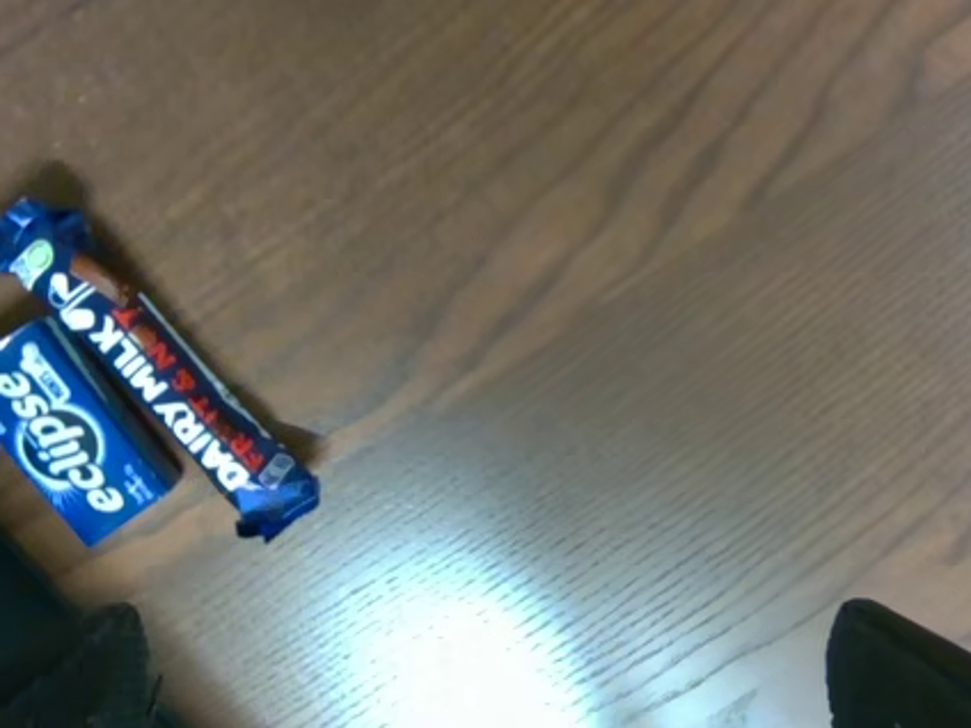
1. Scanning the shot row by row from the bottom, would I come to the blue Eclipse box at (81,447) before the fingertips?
nope
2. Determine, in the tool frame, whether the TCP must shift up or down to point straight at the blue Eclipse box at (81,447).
down
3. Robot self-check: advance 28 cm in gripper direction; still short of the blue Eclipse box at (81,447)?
nope
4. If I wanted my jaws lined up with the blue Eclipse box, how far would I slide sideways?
14.4 cm to the left
